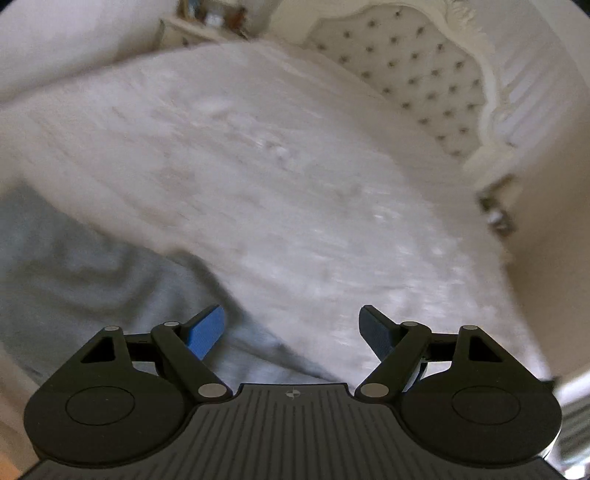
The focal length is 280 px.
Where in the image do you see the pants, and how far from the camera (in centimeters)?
(92, 266), 26.7 centimeters

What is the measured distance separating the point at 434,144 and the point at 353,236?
4.439 ft

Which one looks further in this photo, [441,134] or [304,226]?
[441,134]

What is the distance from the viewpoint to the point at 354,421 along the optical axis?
0.051 meters

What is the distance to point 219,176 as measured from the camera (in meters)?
0.466

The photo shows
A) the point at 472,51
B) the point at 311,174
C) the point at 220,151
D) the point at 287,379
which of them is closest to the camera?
the point at 287,379

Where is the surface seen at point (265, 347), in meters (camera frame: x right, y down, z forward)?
(-0.035, 0.129, 0.344)

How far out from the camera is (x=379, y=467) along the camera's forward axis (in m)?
0.037

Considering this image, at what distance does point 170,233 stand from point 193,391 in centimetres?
33.5

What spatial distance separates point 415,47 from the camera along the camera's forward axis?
1189 millimetres

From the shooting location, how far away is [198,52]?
706mm

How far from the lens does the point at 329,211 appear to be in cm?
58.6

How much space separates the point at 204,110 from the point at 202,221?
1.060 feet

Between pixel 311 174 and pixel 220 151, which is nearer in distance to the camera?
pixel 220 151

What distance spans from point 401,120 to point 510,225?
1.304 meters

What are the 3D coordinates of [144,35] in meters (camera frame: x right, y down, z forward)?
(-0.853, -1.234, 1.048)

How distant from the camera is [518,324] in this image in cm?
78.8

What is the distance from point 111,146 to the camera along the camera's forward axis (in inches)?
14.25
